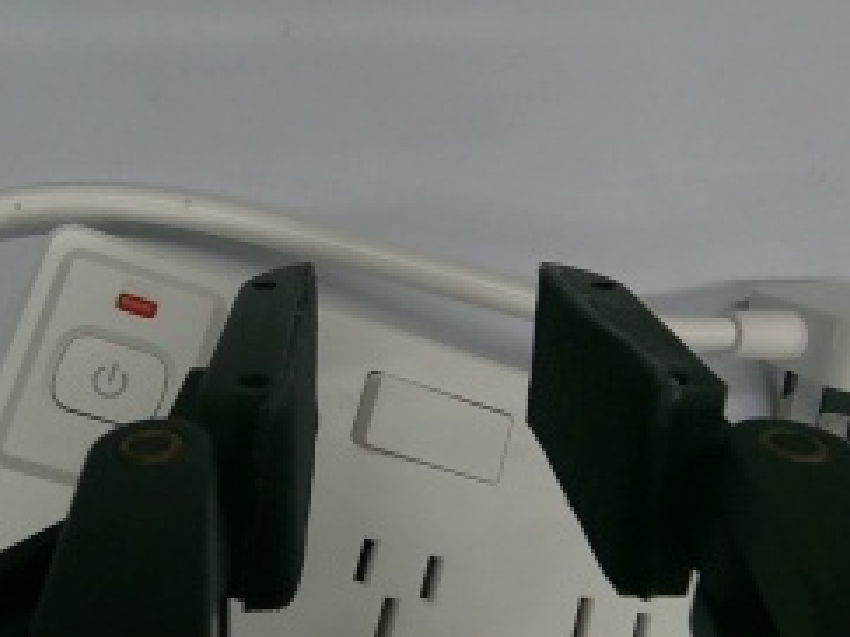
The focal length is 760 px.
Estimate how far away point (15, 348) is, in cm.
12.8
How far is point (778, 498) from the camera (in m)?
0.066
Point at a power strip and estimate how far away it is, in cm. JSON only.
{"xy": [459, 631], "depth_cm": 13.8}
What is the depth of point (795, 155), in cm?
20.6
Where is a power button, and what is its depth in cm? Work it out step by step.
Pixel: (110, 372)
Opposite edges: (57, 366), (161, 396)
Size in pixels = sqrt((161 - 57)**2 + (396 - 366)**2) = 108 px
Physical size ~ 1.8 cm
Depth = focal length * physical size / size in pixels = 760 * 1.8 / 108 = 12.7 cm
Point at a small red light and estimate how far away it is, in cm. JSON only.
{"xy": [134, 306], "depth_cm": 13.1}
